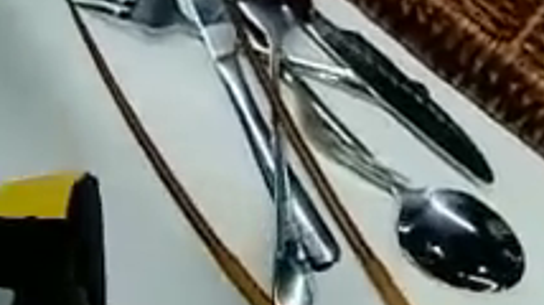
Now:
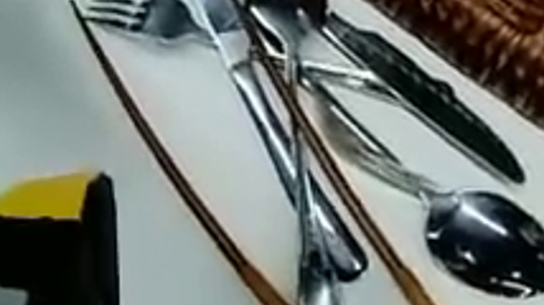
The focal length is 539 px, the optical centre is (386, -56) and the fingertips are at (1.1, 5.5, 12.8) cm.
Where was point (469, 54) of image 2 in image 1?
[445, 58]
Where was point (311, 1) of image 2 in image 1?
out of view
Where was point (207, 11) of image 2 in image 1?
[194, 3]
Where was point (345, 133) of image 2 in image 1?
[324, 128]
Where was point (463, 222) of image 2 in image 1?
[433, 218]
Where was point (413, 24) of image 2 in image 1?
[392, 26]
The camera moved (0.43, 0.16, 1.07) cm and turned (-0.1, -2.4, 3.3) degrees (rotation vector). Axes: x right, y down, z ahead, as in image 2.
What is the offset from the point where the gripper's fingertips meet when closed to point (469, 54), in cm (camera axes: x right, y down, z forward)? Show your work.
In image 1: (445, 58)
Lens distortion: small
Corrected for the turn = (445, 58) rotated by (0.1, 2.4, -3.3) degrees = (474, 53)
Parallax in x = 474 - 469 = 5 px, too small to triangulate
Estimated depth ≈ 25.2 cm
Right of the camera ≈ 4.0 cm
Down from the camera ≈ 5.3 cm
Offset = (right, down, depth) - fingertips = (4.0, 5.3, 25.2) - (1.1, 5.5, 12.8) = (2.9, -0.2, 12.4) cm
If I closed now, would that point be between the fingertips? no
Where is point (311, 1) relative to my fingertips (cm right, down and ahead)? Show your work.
In image 1: out of view, so can't triangulate
Estimated depth ≈ 27.4 cm
Right of the camera = (x - centre x) * depth / focal length = (311 - 386) * 27.4 / 539 = -3.8 cm
Down from the camera = (y - centre y) * depth / focal length = (1 - (-56)) * 27.4 / 539 = 2.9 cm
Offset = (right, down, depth) - fingertips = (-3.8, 2.9, 27.4) - (1.1, 5.5, 12.8) = (-4.9, -2.6, 14.6) cm
If I closed now, would that point be between the fingertips? no
